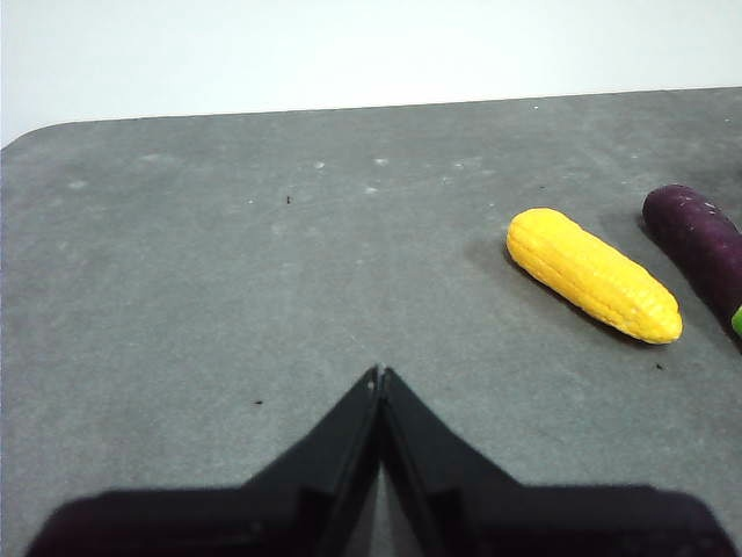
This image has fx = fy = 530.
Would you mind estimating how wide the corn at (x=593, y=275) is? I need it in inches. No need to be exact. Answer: 2 in
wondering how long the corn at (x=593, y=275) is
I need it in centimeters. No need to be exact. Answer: 13 cm
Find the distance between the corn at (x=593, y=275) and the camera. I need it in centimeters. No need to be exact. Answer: 31 cm
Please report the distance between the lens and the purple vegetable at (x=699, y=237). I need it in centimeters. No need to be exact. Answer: 35 cm
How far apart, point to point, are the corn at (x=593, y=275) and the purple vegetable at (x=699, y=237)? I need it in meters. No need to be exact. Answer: 0.10 m
